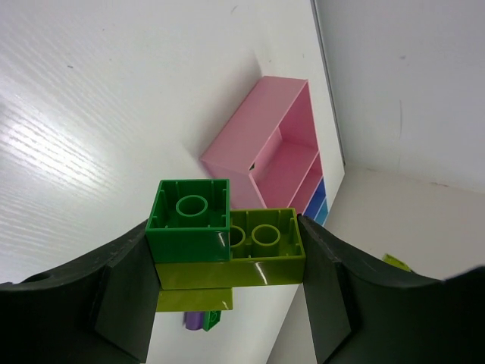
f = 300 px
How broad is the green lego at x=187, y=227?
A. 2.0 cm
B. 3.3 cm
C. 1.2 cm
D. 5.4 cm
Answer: B.
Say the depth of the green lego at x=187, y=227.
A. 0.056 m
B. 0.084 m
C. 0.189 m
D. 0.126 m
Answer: D.
